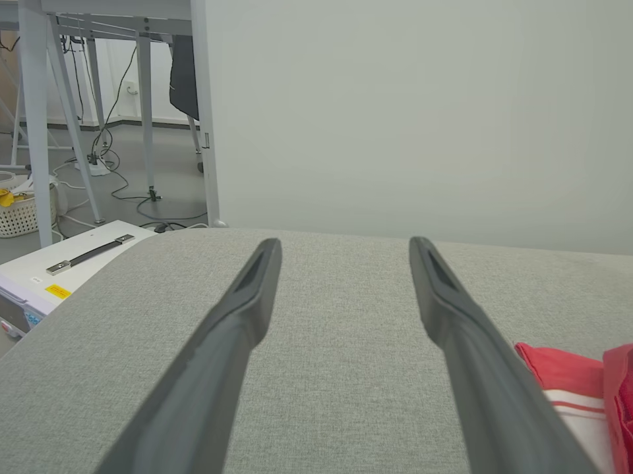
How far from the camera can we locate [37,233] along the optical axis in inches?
42.69

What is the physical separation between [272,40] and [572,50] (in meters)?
0.530

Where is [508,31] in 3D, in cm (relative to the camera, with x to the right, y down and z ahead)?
(33.1, -35.4, 51.6)

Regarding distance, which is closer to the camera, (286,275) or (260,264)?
(260,264)

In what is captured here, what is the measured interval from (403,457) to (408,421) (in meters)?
0.025

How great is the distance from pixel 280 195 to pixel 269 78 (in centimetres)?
23.5

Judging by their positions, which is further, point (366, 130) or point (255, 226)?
point (255, 226)

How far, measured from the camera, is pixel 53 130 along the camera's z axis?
211.3 centimetres

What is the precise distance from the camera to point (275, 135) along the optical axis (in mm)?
651

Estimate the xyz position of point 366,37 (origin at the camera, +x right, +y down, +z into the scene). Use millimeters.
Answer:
(89, -353, 550)

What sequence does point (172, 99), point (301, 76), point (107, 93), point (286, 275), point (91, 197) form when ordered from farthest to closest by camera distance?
point (107, 93)
point (172, 99)
point (91, 197)
point (301, 76)
point (286, 275)

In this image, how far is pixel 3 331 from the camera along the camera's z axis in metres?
0.720

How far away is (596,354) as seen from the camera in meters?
0.289

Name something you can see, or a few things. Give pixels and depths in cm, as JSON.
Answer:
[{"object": "cream basket", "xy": [10, 216], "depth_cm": 100.3}]

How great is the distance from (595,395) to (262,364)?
0.266 m

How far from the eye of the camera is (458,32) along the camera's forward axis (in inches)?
20.74

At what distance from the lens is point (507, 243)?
69.2 cm

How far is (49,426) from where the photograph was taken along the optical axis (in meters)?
0.220
